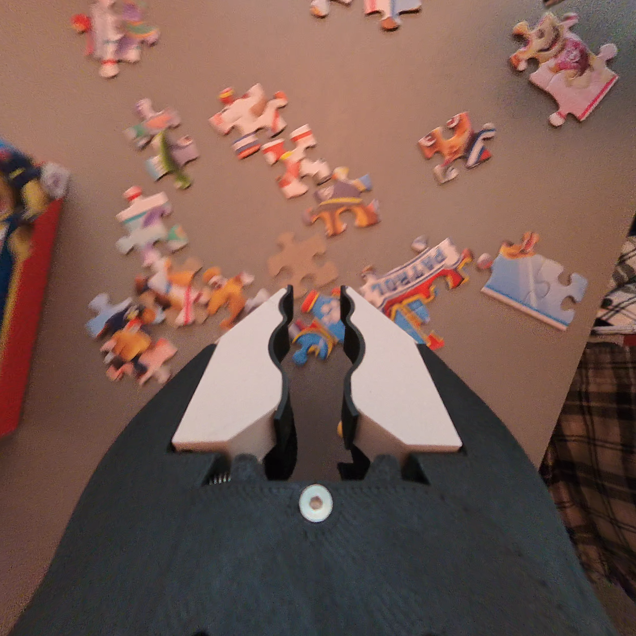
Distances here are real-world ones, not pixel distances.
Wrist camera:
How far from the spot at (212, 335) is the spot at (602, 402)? About 0.357 metres
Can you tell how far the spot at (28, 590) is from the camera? About 0.188 metres
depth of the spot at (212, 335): About 0.185 metres
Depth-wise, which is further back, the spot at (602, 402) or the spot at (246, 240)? The spot at (602, 402)
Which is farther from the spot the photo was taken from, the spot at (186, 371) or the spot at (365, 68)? The spot at (365, 68)
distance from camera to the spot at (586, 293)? About 0.188 metres
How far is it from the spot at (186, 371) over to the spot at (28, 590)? About 0.262 metres
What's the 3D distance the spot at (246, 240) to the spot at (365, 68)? About 0.140 metres
